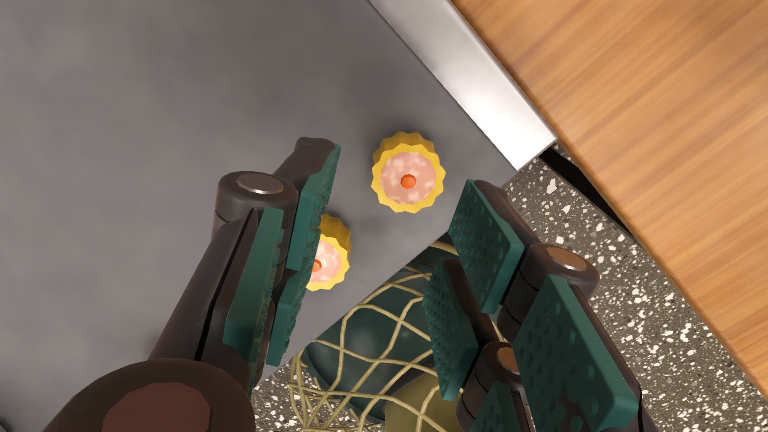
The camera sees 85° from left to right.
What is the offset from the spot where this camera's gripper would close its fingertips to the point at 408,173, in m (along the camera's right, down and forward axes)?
(0.011, -0.031, 0.066)

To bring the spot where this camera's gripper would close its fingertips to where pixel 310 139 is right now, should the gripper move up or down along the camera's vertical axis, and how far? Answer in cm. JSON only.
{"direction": "up", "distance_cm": 3.4}

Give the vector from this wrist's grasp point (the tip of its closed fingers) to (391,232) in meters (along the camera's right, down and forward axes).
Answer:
(0.004, -0.002, 0.113)

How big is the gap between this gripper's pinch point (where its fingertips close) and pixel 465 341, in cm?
3.5

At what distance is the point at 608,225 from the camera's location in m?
1.164

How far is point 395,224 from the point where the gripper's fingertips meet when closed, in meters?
0.112

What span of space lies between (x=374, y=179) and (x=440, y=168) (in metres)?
0.031

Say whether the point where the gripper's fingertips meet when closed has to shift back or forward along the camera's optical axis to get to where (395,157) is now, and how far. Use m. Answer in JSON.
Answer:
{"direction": "forward", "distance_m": 0.066}

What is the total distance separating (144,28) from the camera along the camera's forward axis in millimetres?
197

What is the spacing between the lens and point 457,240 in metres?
0.133

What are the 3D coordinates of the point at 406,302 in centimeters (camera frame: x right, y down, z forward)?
(5.3, 20.5, 100.1)

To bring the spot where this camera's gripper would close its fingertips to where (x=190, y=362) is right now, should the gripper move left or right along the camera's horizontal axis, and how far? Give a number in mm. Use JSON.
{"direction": "left", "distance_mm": 20}

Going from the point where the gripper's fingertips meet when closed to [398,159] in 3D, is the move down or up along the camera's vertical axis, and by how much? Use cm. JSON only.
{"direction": "up", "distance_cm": 3.8}

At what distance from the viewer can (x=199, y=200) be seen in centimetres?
23.3

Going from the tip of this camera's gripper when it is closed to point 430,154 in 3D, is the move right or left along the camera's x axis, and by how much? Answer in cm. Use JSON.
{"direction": "right", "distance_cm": 2.1}

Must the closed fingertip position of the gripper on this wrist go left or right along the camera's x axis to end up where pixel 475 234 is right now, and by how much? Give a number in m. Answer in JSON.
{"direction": "right", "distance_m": 0.025}

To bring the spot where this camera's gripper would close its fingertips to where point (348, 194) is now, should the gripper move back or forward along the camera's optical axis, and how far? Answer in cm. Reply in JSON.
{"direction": "forward", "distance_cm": 10.3}

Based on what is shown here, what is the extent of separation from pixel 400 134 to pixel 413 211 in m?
0.039

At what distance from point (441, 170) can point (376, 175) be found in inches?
1.20

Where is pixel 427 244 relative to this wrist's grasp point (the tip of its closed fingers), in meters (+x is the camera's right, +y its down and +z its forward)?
(0.025, 0.005, 0.117)
